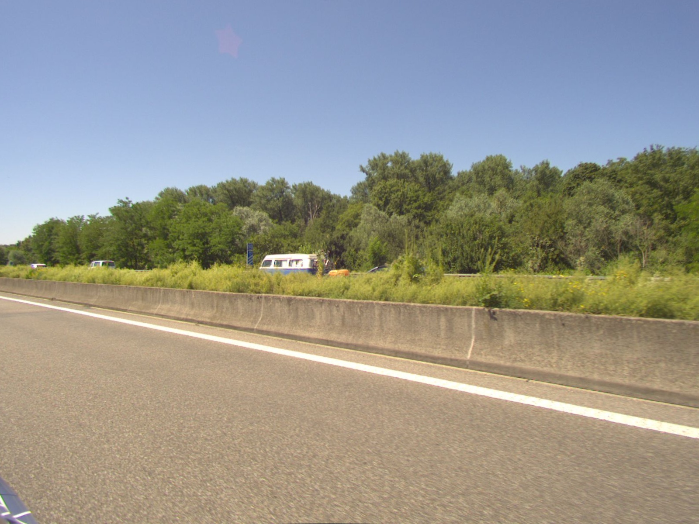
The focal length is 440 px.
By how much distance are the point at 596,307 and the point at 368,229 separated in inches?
2441

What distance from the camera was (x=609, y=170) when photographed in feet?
198

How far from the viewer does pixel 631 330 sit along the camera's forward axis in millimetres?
5430

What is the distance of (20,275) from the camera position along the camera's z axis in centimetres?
2399

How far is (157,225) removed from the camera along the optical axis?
221 feet

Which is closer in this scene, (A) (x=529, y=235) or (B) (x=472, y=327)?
(B) (x=472, y=327)

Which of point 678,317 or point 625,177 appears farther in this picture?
point 625,177

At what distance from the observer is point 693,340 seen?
502cm

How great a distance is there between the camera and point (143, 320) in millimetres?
11714

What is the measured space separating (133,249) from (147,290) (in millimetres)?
61828

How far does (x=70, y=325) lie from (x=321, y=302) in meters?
6.87

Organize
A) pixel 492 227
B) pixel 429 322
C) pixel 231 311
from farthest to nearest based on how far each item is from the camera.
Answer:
1. pixel 492 227
2. pixel 231 311
3. pixel 429 322

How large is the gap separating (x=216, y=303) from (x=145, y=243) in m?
65.9

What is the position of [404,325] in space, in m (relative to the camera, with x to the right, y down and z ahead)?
(0.92, 1.05, 7.43)

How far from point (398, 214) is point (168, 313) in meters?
68.3

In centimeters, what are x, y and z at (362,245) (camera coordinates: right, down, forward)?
(187, -239, 6435)

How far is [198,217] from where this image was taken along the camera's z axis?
59.9 metres

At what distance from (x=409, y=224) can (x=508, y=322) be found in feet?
179

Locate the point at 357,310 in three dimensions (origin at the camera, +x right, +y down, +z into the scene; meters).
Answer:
(0.14, 0.88, 8.12)

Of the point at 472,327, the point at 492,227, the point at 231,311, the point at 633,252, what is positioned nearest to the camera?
the point at 472,327

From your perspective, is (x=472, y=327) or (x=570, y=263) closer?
(x=472, y=327)

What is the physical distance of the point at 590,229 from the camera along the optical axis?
39944 millimetres

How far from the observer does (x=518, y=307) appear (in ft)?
21.0
